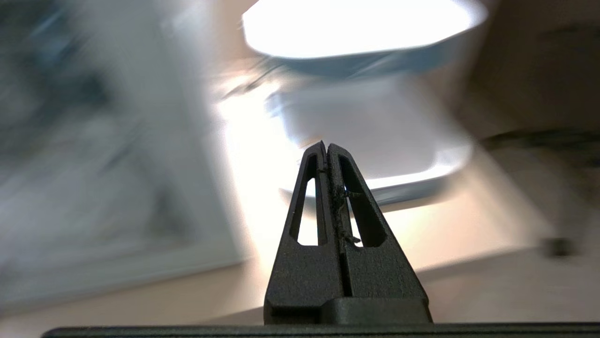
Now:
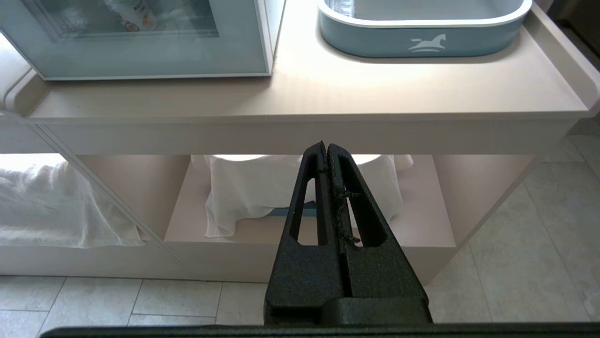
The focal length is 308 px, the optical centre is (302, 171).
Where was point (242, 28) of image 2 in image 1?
[214, 237]
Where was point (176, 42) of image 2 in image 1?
[145, 258]
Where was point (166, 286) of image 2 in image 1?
out of view
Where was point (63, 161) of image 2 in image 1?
out of view
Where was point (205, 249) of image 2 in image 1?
out of view
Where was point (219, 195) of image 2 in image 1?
out of view
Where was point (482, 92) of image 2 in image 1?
[431, 242]
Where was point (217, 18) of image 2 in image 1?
[189, 235]
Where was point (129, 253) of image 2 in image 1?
out of view
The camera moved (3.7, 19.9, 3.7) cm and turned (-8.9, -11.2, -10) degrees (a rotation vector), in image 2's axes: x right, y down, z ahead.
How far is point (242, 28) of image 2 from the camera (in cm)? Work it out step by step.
Same point in image 1: (214, 237)
Lens distortion: small
Without the rotation = (214, 237) rotated by (8.9, 11.2, 10) degrees = (272, 177)
Shift in y = 177 - 28 = 149 px
Pixels from centre = 177 - 171 = 6 px
Depth = (focal length * move down - pixels from centre * move ahead) / shift = (308 * 19.9 - 6 * 3.7) / 149 = (6129.2 - 22.2) / 149 = 6107 / 149 = 41.0 cm
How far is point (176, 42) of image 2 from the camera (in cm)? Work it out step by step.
Same point in image 1: (145, 258)
Lens distortion: small
Without the rotation = (145, 258) rotated by (8.9, 11.2, 10) degrees = (210, 183)
Shift in y = 183 - 42 = 141 px
Pixels from centre = 183 - 171 = 12 px
Depth = (focal length * move down - pixels from centre * move ahead) / shift = (308 * 19.9 - 12 * 3.7) / 141 = (6129.2 - 44.4) / 141 = 6084.8 / 141 = 43.2 cm
